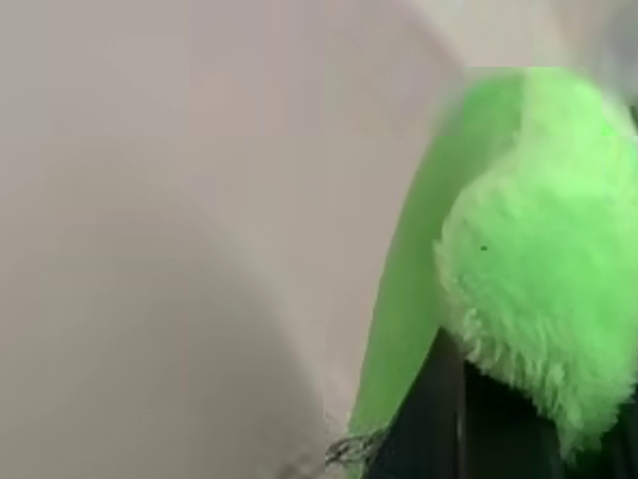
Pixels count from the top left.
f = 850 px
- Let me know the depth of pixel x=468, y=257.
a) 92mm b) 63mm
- b
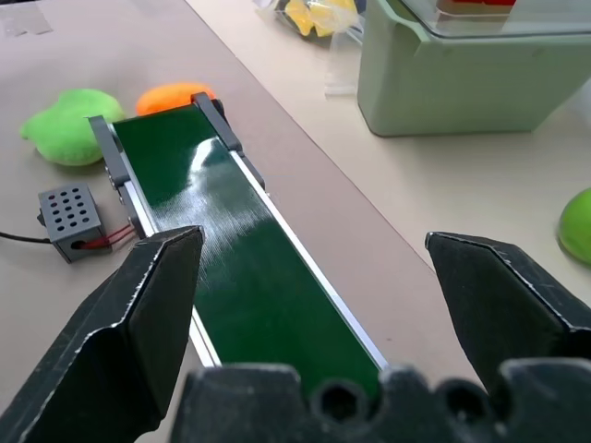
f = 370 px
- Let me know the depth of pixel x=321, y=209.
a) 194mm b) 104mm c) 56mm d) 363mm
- d
